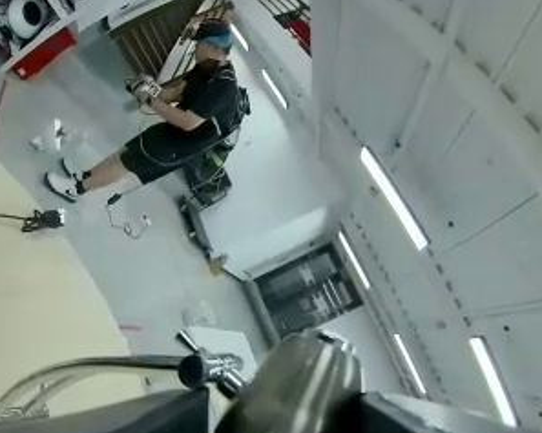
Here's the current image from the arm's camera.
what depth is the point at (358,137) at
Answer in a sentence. I'd estimate 392 centimetres.
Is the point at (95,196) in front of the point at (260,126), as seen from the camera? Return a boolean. True
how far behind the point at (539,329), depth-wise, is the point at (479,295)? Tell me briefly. Roughly 79 centimetres.
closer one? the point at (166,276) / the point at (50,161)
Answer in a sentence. That would be the point at (50,161).
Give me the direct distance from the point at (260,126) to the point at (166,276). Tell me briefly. Somewhere around 346 centimetres.
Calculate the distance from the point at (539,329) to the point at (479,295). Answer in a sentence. I'd say 80 centimetres.
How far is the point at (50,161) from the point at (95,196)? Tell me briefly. approx 55 centimetres
